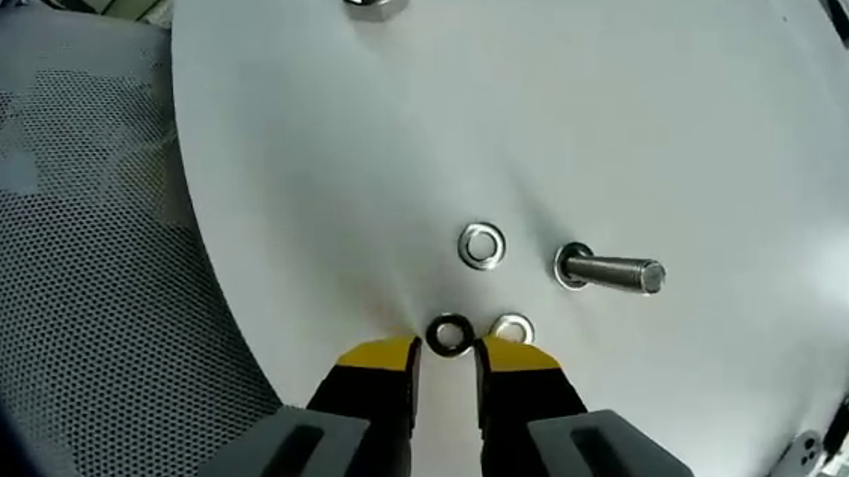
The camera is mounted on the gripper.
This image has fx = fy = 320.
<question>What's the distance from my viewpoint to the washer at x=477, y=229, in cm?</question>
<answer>Approx. 12.8 cm.</answer>
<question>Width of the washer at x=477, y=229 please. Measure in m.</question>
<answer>Approx. 0.019 m.</answer>
